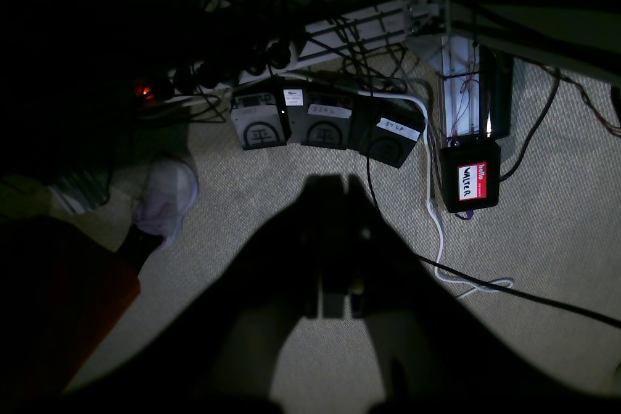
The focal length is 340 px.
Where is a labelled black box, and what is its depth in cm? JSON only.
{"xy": [471, 178], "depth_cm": 66.1}
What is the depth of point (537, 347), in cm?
102.6
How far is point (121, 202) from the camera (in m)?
0.78
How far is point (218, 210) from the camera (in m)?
0.82
